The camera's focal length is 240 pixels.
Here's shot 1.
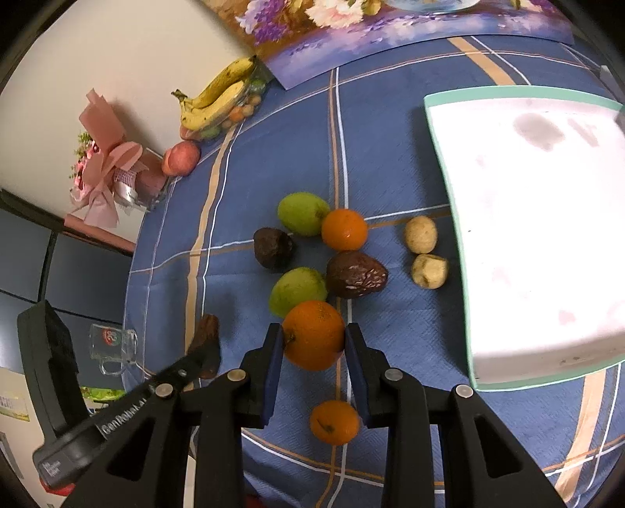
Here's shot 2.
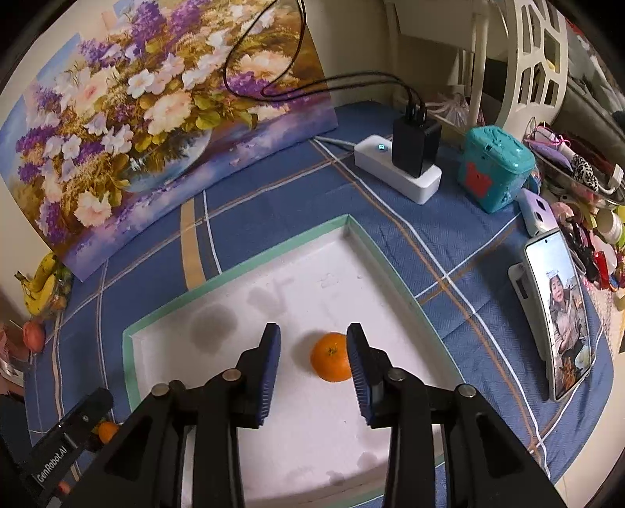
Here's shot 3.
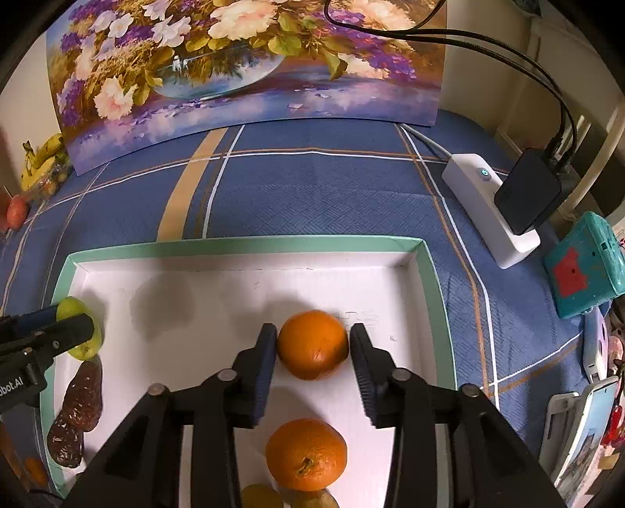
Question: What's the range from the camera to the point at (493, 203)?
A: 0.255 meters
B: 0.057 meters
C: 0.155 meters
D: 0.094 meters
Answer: C

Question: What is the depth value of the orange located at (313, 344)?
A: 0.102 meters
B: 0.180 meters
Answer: A

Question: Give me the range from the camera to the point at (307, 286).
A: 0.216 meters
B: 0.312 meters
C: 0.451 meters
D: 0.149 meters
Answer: D

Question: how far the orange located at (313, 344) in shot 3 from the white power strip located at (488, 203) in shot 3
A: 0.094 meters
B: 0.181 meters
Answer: B

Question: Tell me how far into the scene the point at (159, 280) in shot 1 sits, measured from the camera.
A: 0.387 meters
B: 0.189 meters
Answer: A

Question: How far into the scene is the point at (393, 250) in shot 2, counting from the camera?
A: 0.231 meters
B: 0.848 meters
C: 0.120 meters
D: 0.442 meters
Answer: A

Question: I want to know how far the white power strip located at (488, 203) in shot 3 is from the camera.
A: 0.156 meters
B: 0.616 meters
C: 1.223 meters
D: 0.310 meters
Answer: A

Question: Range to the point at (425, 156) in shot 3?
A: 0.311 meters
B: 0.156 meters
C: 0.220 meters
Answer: C

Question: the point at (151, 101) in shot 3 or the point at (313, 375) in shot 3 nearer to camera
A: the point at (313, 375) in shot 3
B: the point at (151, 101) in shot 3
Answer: A

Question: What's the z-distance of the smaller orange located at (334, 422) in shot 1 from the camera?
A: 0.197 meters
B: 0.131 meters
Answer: B

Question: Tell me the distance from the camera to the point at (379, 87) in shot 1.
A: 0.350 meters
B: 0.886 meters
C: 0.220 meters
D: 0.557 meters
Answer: C

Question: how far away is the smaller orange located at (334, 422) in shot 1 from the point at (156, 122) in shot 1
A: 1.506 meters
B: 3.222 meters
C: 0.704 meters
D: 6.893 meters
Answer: C

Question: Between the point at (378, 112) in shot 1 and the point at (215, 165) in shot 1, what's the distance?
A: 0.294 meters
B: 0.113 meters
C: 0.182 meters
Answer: A

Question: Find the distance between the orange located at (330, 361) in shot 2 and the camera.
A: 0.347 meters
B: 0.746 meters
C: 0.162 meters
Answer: C

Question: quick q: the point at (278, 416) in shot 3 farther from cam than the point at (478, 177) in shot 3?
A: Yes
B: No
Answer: B

